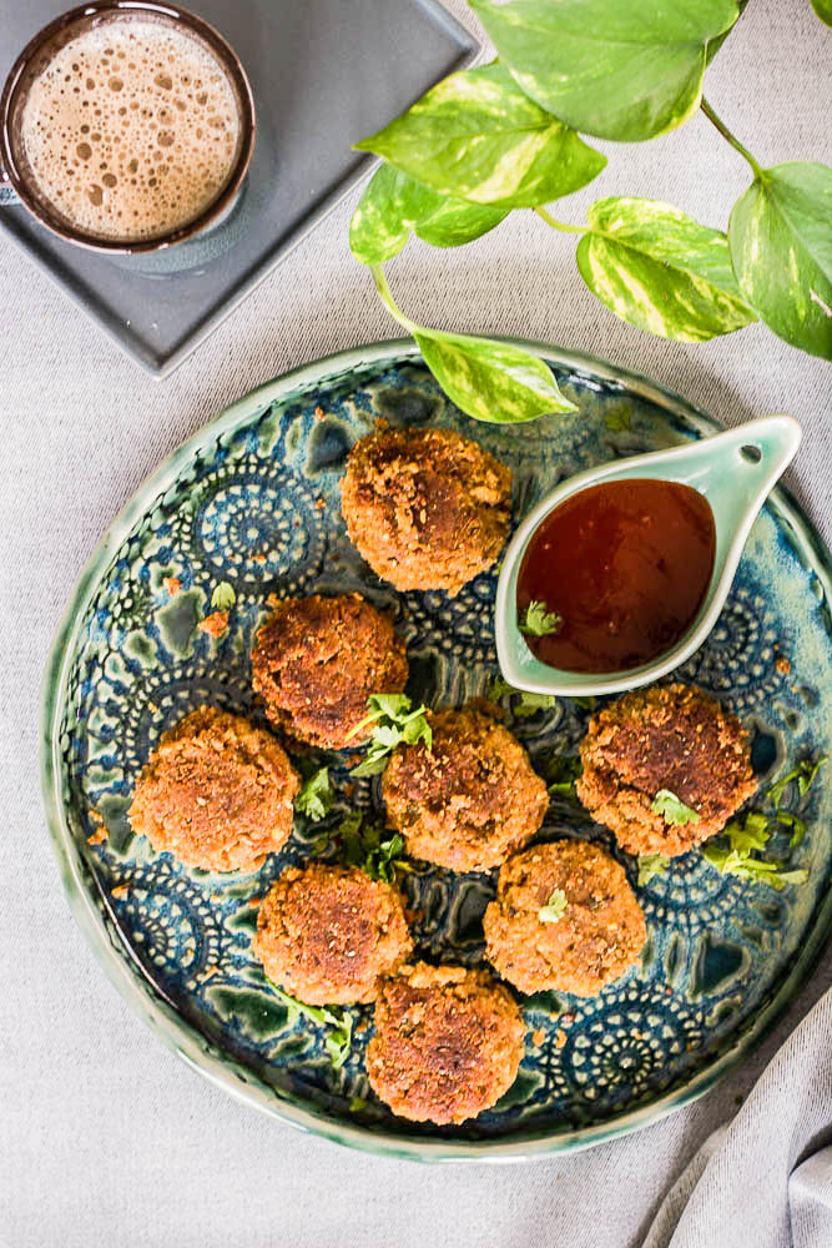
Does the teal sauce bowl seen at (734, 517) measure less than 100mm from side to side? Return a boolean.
True
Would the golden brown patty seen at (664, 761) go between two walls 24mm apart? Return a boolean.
False
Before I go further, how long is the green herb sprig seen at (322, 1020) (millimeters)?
36mm
